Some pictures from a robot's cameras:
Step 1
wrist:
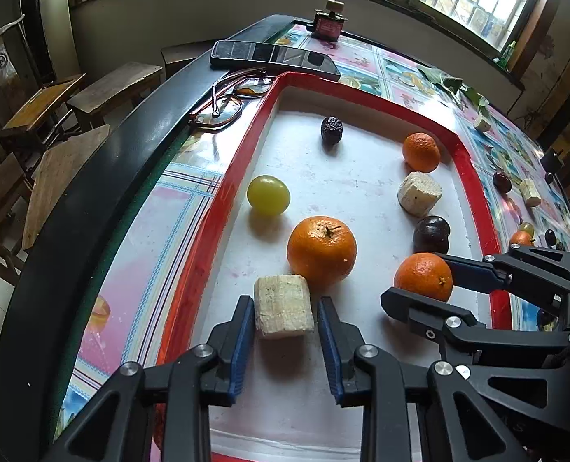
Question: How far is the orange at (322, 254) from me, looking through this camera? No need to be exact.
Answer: Depth: 12 cm.

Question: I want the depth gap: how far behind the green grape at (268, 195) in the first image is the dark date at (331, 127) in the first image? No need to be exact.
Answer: Something like 5 cm.

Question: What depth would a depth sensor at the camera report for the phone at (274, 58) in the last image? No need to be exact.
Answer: Its depth is about 26 cm.

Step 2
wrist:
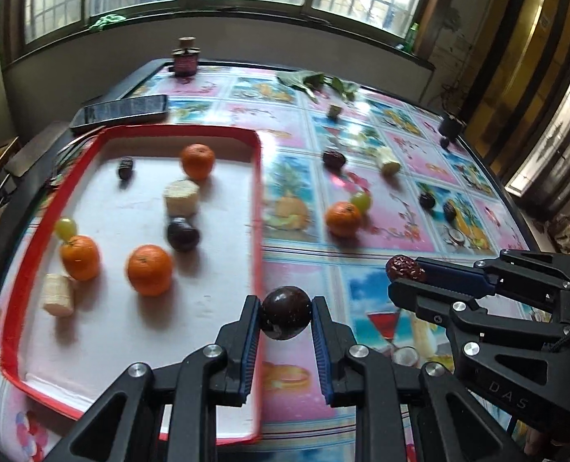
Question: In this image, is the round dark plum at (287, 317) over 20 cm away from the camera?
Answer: no

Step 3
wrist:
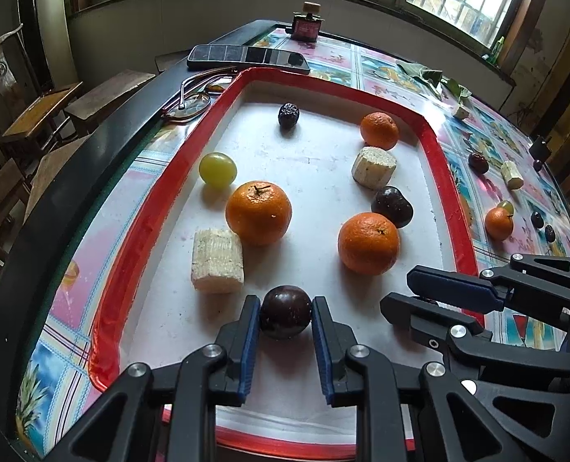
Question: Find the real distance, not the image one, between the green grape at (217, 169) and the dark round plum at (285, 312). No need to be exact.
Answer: Best guess: 10 cm.

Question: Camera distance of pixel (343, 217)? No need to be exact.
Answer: 17 cm or so.

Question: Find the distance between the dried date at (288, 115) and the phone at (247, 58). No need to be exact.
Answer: About 16 cm apart.

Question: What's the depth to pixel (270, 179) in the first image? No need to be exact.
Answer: Around 15 cm.

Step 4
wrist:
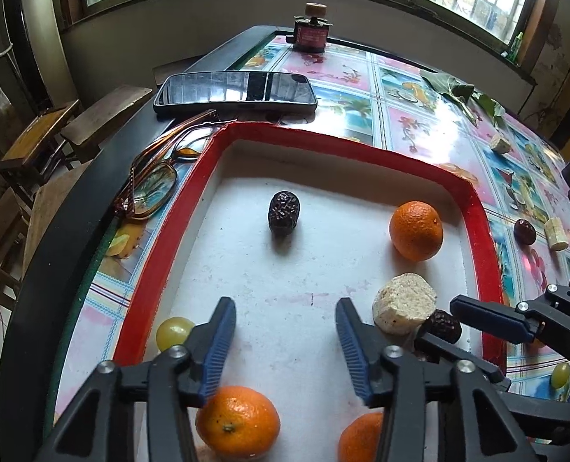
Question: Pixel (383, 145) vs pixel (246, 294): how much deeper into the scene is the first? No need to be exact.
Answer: Depth difference is 8 cm.

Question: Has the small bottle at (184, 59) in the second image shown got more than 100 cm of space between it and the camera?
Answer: no

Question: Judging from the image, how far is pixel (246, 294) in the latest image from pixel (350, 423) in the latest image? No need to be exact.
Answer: Just about 9 cm.

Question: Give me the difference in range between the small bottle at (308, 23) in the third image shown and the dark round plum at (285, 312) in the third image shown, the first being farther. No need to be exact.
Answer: Estimated 27 cm.

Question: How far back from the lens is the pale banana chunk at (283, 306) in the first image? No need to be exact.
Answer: Close to 10 cm.

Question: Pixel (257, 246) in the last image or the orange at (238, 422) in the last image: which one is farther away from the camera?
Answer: Pixel (257, 246) in the last image.

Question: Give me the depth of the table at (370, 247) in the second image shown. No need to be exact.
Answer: Around 24 cm.

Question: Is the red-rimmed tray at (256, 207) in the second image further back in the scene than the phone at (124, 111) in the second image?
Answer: no

